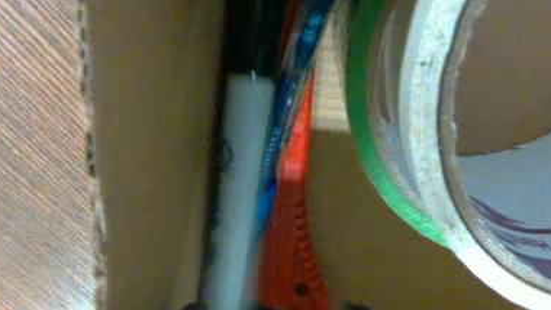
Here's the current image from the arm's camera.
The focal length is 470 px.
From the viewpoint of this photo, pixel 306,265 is 17 cm away.
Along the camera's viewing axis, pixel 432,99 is 8 cm out.
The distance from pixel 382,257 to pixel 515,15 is 9 cm.
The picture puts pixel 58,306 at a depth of 19 cm.
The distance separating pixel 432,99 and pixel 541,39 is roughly 9 cm.
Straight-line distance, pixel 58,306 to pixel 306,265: 10 cm.
